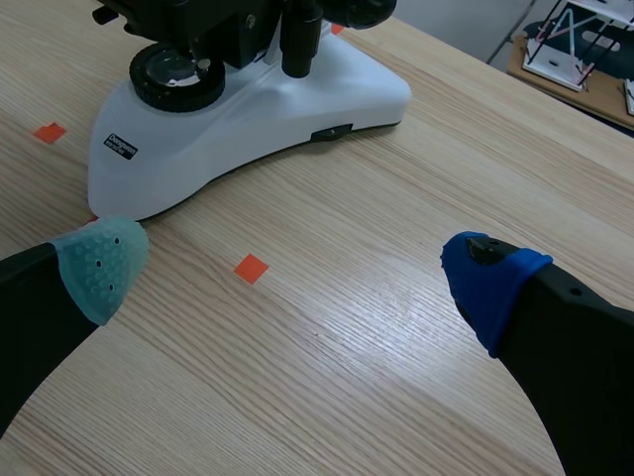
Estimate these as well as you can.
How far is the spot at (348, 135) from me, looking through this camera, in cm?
37.5 centimeters

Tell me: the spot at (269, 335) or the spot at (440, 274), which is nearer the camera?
the spot at (269, 335)

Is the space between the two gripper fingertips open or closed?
It is open, with the fingertips spread well apart.

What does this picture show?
It shows a white and black microscope on a light wooden table, with two dark gripper fingers reaching in from the sides.

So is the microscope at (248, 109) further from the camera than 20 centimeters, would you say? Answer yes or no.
yes

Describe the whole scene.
A light wood-grain table fills most of the view, with the white base of a microscope near the top and a few small orange-red squares on the surface. Two black gripper fingers come in from the left and right, one with a teal cover on its tip and the other with a blue one. In the top right corner, beyond the table, there is a white structure with thin dark rods.

